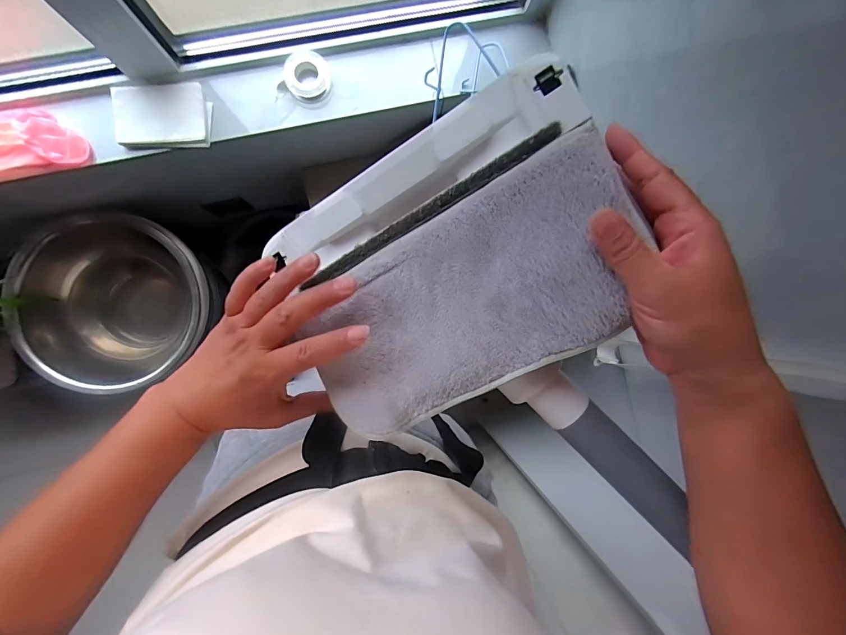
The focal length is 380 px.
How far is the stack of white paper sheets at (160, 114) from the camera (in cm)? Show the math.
Edge pixels: (113, 116), (211, 114)
Physical size ≈ 15.3 cm
Size in the image = √((211 − 113)² + (116 − 114)²) = 98 px
Distance from the camera = focal length × physical size ÷ size in the image = 380 × 15.3 ÷ 98 = 59.3 cm
